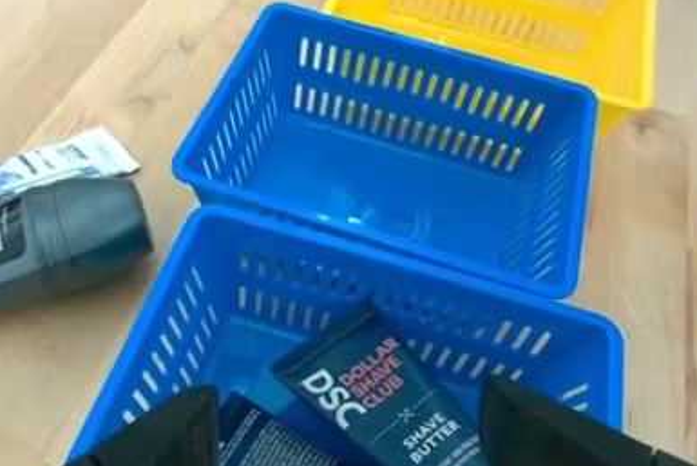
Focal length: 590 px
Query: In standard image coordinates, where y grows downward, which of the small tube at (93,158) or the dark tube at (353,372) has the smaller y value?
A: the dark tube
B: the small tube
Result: B
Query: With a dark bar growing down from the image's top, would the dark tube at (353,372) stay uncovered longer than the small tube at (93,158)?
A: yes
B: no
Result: A
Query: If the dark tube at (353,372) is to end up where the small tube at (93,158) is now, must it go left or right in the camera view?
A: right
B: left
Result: B
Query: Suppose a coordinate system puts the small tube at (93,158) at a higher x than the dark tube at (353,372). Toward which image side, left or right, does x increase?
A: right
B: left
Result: B
